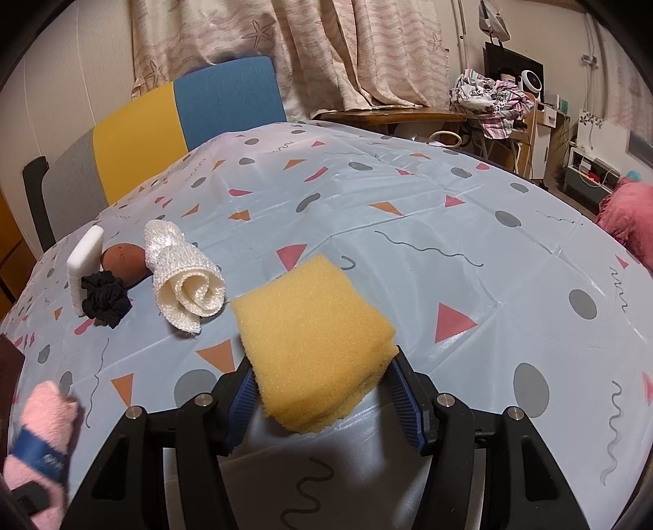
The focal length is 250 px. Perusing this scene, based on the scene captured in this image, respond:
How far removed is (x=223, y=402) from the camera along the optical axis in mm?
76

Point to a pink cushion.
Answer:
(629, 216)

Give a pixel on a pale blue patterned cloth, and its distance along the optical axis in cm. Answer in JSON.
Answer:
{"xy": [449, 253], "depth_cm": 17.6}

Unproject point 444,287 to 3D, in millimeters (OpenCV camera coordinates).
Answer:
(79, 1, 152)

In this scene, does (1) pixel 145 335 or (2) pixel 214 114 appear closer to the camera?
(1) pixel 145 335

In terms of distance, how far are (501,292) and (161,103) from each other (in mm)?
1049

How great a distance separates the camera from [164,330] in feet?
0.529

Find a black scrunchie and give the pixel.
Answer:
(106, 300)

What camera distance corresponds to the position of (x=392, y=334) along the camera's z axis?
0.096 meters

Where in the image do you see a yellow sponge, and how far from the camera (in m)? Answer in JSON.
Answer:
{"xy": [314, 338], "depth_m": 0.098}

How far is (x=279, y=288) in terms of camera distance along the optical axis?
0.402 ft

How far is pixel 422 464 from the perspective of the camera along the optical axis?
8.1 cm

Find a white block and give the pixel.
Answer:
[84,261]

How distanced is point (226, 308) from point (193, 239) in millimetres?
131

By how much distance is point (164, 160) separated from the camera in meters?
0.677

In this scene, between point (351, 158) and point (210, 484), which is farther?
point (351, 158)

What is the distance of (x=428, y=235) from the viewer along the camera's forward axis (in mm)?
194

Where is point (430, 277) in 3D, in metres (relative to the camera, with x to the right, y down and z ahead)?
(0.072, -0.005, 0.160)

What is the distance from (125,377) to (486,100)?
1608mm

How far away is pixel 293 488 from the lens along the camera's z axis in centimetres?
8.0

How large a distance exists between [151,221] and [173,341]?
163 mm

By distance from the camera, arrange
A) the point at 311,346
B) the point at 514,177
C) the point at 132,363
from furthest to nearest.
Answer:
the point at 514,177 > the point at 132,363 > the point at 311,346

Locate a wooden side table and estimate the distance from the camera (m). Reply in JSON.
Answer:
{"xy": [392, 116], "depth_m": 0.670}
